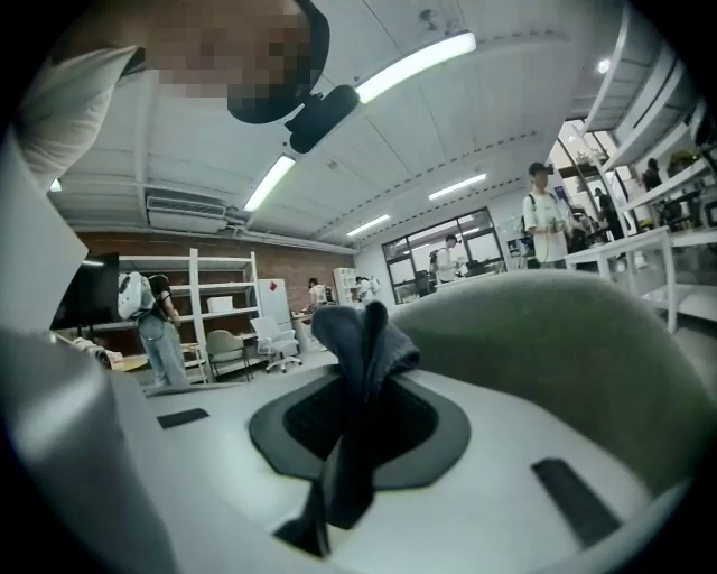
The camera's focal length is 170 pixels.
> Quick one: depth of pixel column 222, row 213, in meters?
2.270
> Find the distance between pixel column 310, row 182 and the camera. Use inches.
101.5
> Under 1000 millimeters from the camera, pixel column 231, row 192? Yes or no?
No.
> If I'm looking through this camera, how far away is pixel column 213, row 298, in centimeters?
199.9
